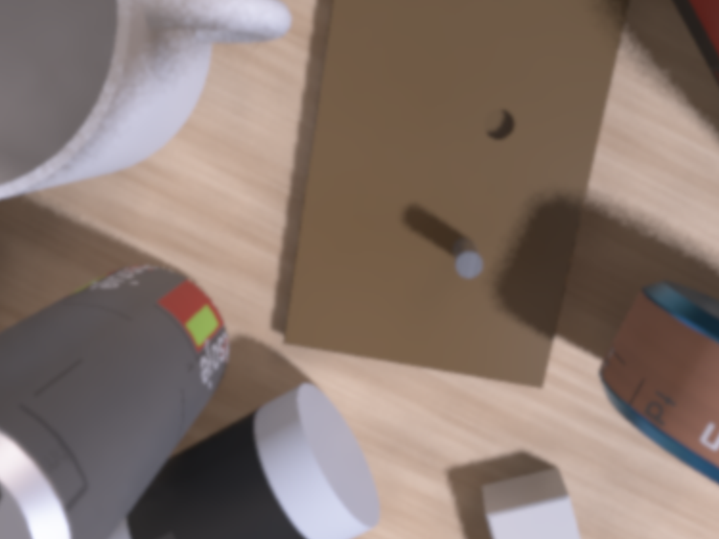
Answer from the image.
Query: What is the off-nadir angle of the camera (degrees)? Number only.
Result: 12
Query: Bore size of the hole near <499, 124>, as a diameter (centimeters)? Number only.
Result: 0.9
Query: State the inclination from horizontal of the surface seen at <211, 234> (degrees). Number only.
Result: 0
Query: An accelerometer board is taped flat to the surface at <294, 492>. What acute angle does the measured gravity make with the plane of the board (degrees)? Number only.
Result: 80
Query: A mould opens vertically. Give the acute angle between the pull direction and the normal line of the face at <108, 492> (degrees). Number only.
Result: 90
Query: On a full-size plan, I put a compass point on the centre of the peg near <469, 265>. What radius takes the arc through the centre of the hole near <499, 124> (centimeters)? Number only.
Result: 3.9
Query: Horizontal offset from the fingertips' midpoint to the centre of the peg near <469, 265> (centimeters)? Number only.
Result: 2.0
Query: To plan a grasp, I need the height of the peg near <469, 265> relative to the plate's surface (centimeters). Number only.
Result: 2.5
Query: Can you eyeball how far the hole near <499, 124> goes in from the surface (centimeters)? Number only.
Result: 0.5
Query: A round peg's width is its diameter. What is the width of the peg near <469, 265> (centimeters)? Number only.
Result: 0.7
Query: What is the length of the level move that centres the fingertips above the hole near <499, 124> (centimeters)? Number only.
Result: 5.3
